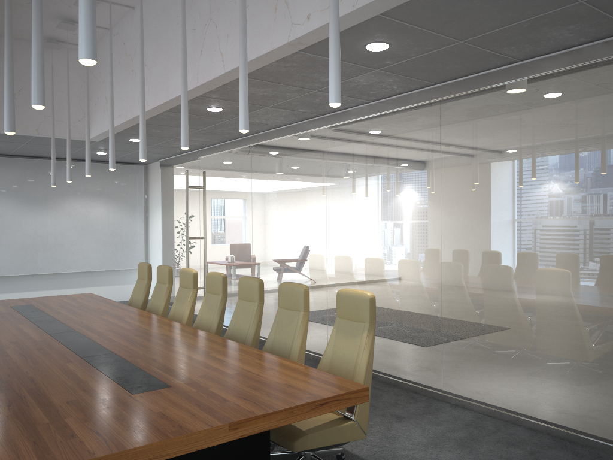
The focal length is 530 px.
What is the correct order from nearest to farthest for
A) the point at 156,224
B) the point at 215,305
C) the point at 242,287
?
the point at 242,287
the point at 215,305
the point at 156,224

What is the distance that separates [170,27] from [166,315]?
12.5ft

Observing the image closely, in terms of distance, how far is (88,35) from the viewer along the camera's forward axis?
215 centimetres

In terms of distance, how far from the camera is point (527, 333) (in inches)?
200

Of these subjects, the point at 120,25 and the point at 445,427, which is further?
the point at 120,25

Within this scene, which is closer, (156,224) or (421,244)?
(421,244)

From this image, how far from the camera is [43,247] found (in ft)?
37.6

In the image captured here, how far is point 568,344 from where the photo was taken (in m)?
4.77

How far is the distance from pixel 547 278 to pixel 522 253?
330 mm

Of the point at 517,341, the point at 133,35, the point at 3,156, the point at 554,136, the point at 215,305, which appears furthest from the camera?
the point at 3,156

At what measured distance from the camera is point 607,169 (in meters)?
4.49

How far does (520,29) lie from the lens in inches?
166

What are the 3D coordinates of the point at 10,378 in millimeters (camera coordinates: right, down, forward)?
(-2096, 1049, 3759)

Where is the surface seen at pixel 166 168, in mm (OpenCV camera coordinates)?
(-3172, -1386, 11995)

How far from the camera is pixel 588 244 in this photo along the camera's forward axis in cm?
462

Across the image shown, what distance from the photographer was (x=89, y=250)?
39.5 feet

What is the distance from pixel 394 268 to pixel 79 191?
835cm

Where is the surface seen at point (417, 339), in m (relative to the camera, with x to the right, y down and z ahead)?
(1.29, 1.28, 6.17)

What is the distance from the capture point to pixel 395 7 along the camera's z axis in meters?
3.78

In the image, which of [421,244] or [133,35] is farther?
[133,35]

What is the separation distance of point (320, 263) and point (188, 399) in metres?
4.47

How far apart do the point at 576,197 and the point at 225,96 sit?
3.95 meters

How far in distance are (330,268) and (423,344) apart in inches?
72.3
